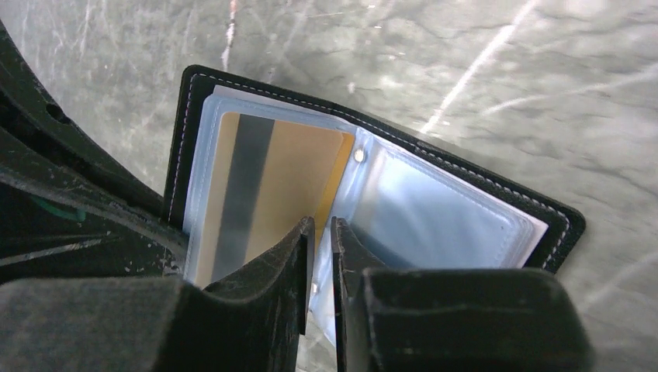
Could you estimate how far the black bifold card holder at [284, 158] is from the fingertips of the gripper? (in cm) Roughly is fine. 4
